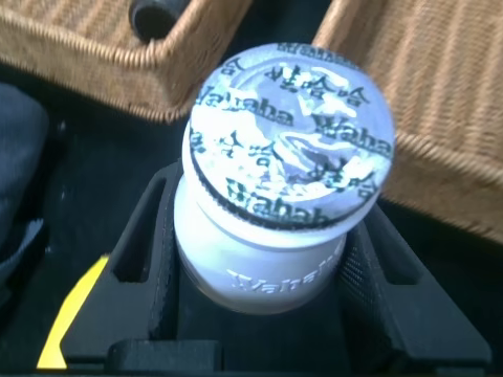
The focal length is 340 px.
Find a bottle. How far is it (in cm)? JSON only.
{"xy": [288, 139], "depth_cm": 6.1}
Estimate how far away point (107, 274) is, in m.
0.079
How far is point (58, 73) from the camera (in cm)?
24.3
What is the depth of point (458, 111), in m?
0.227
